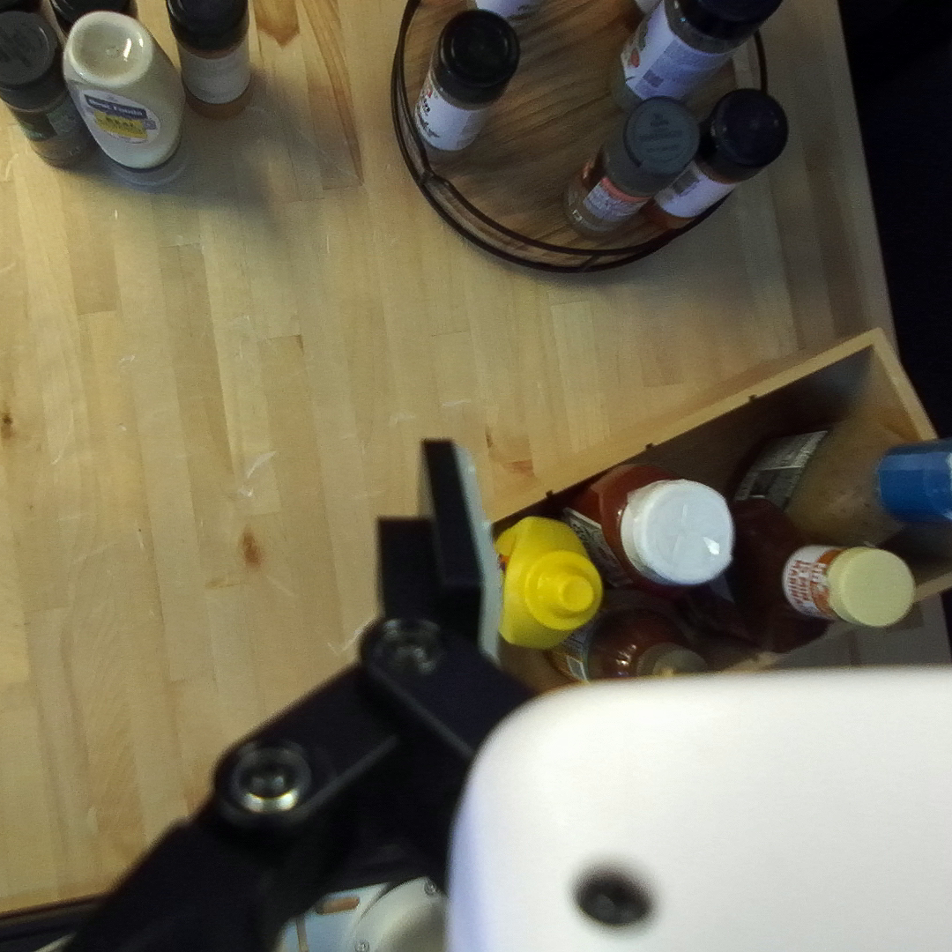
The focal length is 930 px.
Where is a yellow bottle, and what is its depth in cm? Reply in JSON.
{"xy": [550, 590], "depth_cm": 45.8}
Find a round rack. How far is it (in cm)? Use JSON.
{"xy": [491, 186], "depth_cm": 59.7}
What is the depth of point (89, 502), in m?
0.588
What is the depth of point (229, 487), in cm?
59.6
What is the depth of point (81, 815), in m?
0.576
